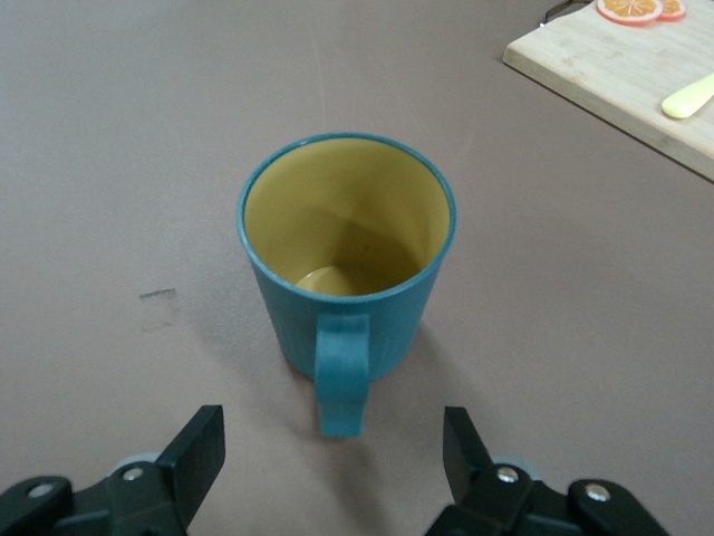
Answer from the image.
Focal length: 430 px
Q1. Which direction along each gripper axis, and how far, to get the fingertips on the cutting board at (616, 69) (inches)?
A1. 9.0 right / 8.5 up / 8.7 forward

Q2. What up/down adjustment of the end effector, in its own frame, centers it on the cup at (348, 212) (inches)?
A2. 3.4 up

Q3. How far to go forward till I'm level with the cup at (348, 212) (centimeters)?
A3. 6.2

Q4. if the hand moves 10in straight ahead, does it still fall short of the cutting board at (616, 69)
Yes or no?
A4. No

